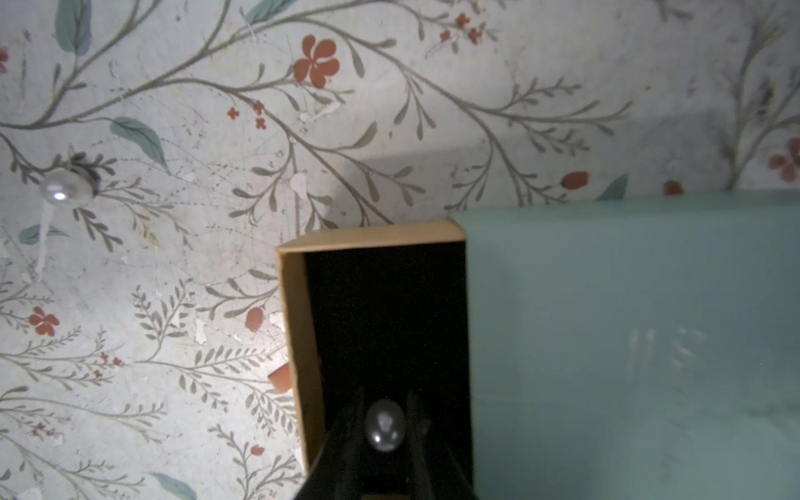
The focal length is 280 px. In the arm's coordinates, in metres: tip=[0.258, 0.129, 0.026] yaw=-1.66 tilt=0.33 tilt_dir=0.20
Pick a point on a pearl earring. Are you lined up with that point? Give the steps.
Pearl earring: pixel (383, 426)
Spot straight below the gripper: (389, 405)
Offset right in the image ≈ -0.001 m
Offset up in the image ≈ 0.001 m
Image right, in the arm's axes = (cos(yaw), sin(yaw)) = (cos(-1.66), sin(-1.66)) = (-0.089, -0.996)
Image up, in the arm's axes = (-sin(yaw), cos(yaw)) = (0.996, -0.089)
Move = offset right * image right + offset up * image up = -0.001 * (-0.089, -0.996) + 0.001 * (0.996, -0.089) = (0.001, 0.001) m
New position = tip + move = (0.258, 0.129) + (0.001, 0.001) = (0.259, 0.130) m
Length of the move = sqrt(0.001^2 + 0.001^2) = 0.001 m
Lined up (within 0.02 m)? 0.001 < 0.02, so yes
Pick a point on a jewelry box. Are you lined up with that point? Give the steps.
Jewelry box: pixel (627, 323)
Spot straight below the gripper: (389, 405)
Offset right in the image ≈ 0.058 m
Offset up in the image ≈ 0.037 m
Image right, in the arm's axes = (cos(yaw), sin(yaw)) = (cos(-1.66), sin(-1.66)) = (-0.089, -0.996)
Image up, in the arm's axes = (-sin(yaw), cos(yaw)) = (0.996, -0.089)
Move = offset right * image right + offset up * image up = 0.058 * (-0.089, -0.996) + 0.037 * (0.996, -0.089) = (0.032, -0.061) m
New position = tip + move = (0.258, 0.129) + (0.032, -0.061) = (0.290, 0.068) m
Length of the move = sqrt(0.032^2 + (-0.061)^2) = 0.069 m
Lined up (within 0.02 m)? 0.069 >= 0.02, so no
